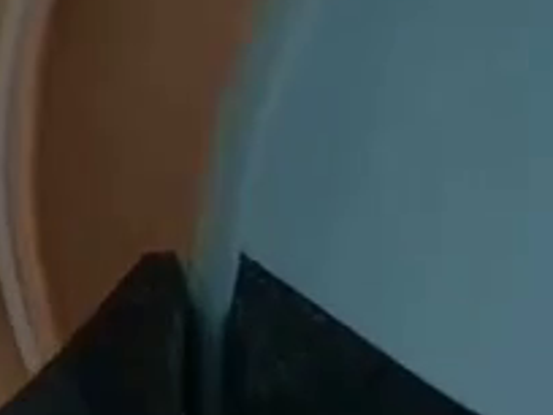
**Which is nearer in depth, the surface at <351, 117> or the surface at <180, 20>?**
the surface at <351, 117>

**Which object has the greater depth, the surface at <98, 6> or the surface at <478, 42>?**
the surface at <98, 6>

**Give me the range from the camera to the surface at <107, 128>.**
17.4 centimeters

